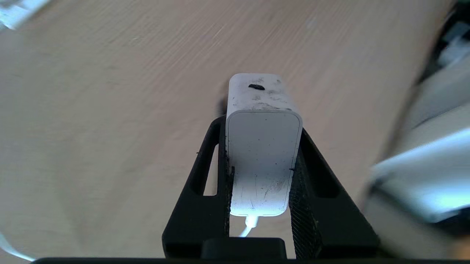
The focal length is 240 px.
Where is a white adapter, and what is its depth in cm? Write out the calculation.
Pixel: (263, 124)
Opposite edges: (226, 144), (299, 144)
Apparent span = 299 − 226 = 73 px
True span ≈ 3.0 cm
Depth = focal length × true span ÷ apparent span = 240 × 3.0 ÷ 73 = 9.9 cm
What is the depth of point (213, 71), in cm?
29.6
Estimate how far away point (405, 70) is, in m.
0.352
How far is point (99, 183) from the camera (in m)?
0.240
